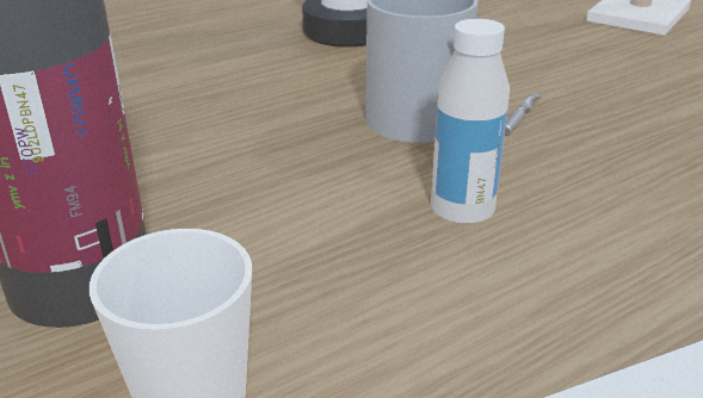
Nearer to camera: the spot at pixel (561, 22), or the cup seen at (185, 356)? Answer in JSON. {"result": "cup seen at (185, 356)"}
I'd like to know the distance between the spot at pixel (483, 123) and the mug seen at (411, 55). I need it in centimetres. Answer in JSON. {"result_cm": 12.4}
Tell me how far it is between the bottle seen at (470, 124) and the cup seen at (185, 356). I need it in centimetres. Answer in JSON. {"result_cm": 24.7}
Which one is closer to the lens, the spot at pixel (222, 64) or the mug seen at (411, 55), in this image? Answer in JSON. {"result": "mug seen at (411, 55)"}
